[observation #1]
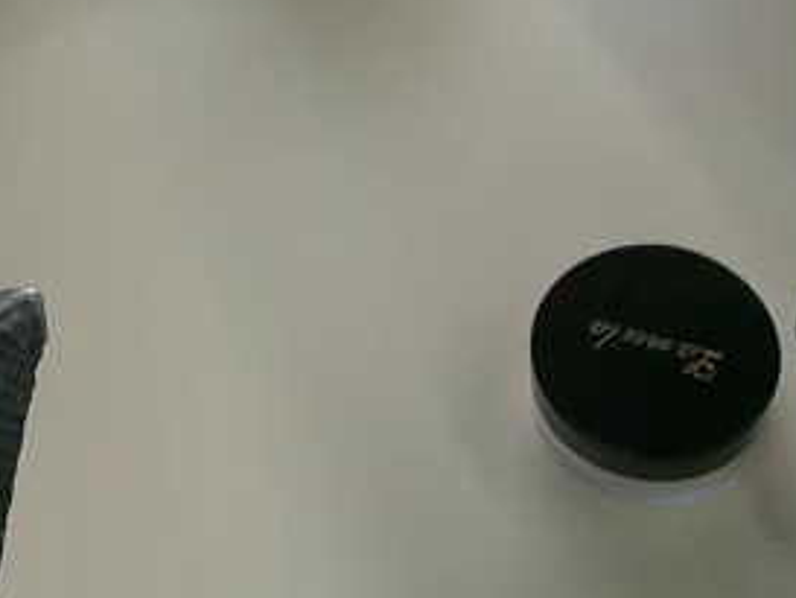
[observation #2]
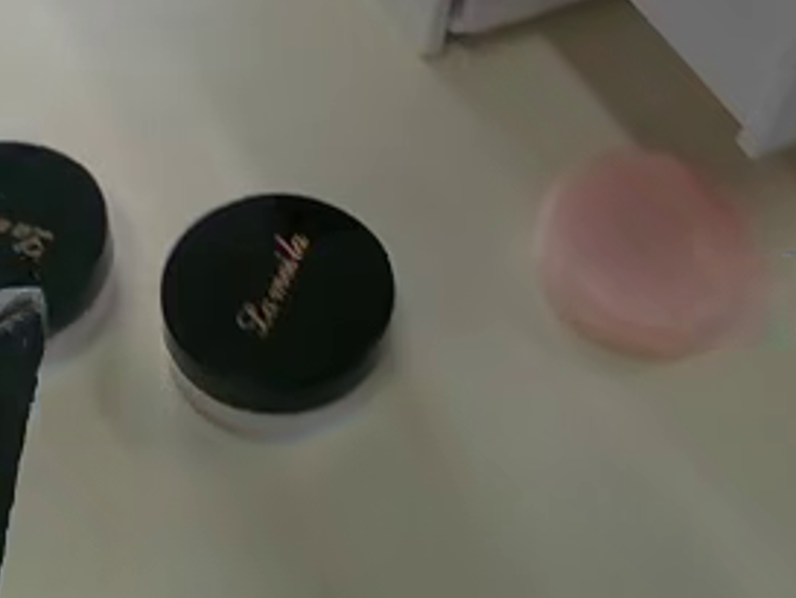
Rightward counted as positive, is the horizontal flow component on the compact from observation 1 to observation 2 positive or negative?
negative
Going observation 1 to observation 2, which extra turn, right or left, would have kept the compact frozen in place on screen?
left
